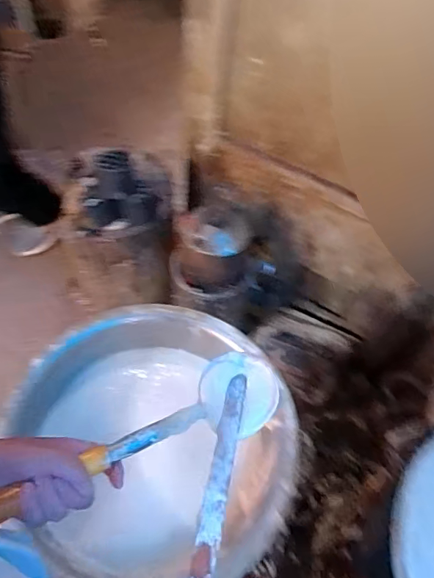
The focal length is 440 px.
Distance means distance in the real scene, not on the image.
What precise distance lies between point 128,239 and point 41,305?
1.864 feet

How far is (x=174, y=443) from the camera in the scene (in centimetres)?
80.6

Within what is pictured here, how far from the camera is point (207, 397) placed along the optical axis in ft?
1.863

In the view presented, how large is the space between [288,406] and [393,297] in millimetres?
687

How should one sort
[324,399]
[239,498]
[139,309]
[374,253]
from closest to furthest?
[239,498]
[139,309]
[374,253]
[324,399]

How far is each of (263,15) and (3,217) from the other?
1.252m

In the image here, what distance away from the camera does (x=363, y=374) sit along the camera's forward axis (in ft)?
4.680

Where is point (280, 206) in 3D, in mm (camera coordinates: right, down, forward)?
(194, -252, 1353)

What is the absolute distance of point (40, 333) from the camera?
1.522 metres

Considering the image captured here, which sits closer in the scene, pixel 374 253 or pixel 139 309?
pixel 139 309

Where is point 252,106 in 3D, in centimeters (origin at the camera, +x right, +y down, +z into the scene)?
(9.6, -49.7, 120.3)

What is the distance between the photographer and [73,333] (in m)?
0.878

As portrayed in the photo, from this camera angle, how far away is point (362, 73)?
1065mm

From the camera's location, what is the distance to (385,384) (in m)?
1.361

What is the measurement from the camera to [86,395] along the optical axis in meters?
0.911

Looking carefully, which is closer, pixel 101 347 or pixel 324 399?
pixel 101 347

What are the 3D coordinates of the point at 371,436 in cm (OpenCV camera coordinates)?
(39.1, 37.5, 110.8)

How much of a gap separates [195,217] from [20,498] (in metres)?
0.905

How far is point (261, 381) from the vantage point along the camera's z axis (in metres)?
0.558

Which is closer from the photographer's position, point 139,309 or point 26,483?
point 26,483

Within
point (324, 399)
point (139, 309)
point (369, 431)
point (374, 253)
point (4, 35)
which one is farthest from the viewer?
point (4, 35)

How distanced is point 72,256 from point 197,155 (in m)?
0.655

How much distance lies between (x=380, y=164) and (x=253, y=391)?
855 mm
